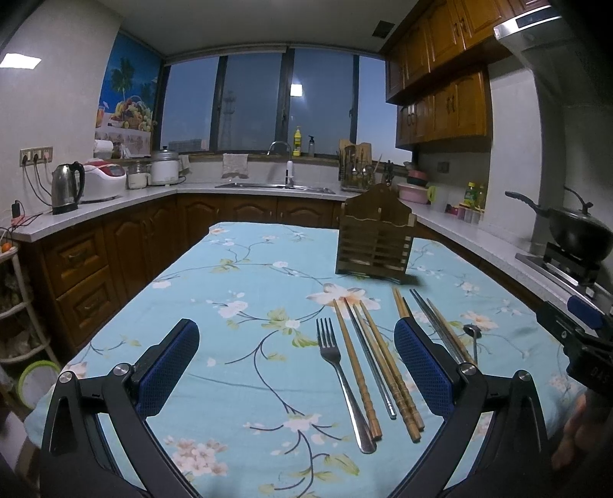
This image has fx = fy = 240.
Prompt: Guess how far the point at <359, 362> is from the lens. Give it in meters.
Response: 0.235 m.

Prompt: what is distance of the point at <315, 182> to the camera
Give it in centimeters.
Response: 191.9 cm.

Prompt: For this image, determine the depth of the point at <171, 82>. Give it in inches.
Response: 69.1 in.

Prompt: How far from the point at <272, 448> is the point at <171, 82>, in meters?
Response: 2.828 m.

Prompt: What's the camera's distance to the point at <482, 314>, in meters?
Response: 0.315 m.

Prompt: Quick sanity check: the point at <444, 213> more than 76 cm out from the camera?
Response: Yes.

